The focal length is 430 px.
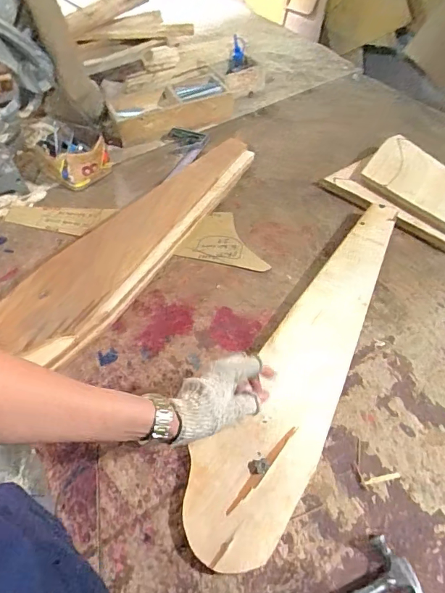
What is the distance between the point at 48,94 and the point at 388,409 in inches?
37.55

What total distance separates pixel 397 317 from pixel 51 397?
52.5cm

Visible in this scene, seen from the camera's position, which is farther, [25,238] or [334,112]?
[334,112]

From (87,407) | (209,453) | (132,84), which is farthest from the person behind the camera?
(132,84)

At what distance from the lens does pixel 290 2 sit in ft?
5.612

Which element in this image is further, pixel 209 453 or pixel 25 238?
pixel 25 238

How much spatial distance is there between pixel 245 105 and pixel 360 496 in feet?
3.106

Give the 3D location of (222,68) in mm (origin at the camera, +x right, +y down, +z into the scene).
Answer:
(-1, -589, 1108)

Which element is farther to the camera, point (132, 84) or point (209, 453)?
point (132, 84)

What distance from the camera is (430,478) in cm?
53.4

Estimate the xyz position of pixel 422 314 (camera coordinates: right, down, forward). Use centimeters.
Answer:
(31.8, 2.8, 68.3)

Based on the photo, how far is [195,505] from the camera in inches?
20.61

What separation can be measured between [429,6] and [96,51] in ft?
3.443

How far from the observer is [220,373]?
20.26 inches

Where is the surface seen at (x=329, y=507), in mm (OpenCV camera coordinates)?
(130, 256, 520)

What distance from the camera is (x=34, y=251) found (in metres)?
0.830

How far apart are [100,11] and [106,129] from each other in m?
0.424

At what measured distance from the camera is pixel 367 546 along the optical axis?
0.493 meters

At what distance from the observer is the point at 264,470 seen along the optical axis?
527mm

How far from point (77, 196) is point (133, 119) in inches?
8.84

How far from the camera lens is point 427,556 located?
48.4cm

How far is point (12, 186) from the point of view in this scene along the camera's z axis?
3.000 feet

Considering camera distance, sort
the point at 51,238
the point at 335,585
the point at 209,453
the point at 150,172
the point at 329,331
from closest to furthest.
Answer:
the point at 335,585, the point at 209,453, the point at 329,331, the point at 51,238, the point at 150,172
